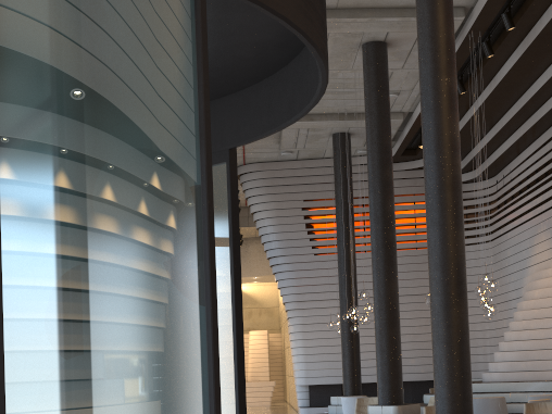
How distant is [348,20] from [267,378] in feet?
82.7

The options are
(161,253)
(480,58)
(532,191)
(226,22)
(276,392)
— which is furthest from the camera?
(276,392)

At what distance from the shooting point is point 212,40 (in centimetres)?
432

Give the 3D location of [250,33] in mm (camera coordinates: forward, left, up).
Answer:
(4236, 106, 737)

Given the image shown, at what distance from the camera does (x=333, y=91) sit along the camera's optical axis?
17244 millimetres

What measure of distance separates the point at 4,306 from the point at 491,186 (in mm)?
20039

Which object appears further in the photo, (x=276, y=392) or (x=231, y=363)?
(x=276, y=392)

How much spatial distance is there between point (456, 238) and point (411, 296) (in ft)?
41.6

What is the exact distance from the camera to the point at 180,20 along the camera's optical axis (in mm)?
2868

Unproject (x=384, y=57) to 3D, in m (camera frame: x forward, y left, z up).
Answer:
(14.29, -1.59, 2.17)

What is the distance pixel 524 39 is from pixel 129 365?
1258 cm

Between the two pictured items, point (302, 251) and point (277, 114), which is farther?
point (302, 251)

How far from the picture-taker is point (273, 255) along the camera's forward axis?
22.7 metres

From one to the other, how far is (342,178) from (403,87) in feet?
9.55

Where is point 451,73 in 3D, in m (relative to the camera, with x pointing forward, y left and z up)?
(9.66, -1.75, 1.32)

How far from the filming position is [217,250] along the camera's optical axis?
515 centimetres

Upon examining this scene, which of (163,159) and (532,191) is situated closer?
(163,159)

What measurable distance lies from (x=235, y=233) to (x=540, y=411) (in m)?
7.33

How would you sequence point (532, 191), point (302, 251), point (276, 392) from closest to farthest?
point (532, 191) < point (302, 251) < point (276, 392)

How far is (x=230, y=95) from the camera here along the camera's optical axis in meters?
5.12

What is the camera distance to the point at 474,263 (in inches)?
844

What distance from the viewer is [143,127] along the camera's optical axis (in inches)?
107

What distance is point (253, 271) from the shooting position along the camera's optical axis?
3485 cm
